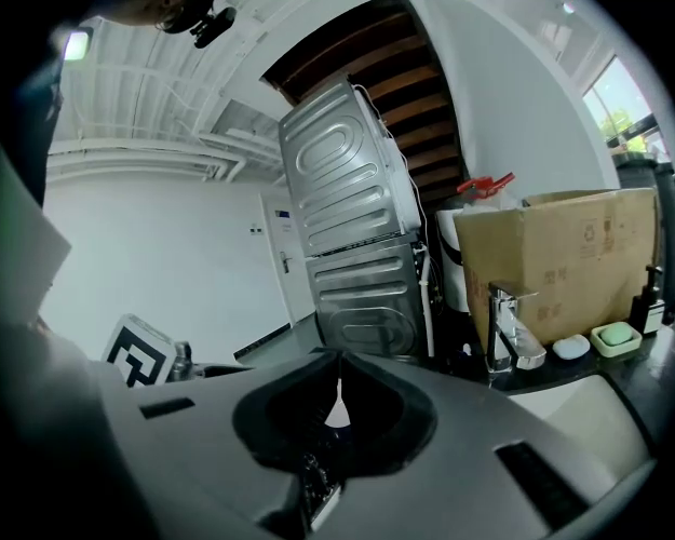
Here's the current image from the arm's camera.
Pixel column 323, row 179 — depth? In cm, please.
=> Somewhere near 64.4 centimetres.
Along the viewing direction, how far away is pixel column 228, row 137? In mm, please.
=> Pixel column 228, row 137 sits about 1191 millimetres away.
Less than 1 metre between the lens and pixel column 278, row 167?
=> No.
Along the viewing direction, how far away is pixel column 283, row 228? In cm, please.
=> Roughly 241.6 centimetres from the viewpoint.
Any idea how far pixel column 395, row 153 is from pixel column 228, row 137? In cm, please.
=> Straight line: 168.0 centimetres.
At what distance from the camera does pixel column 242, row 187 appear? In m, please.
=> I'd estimate 1.929 metres.
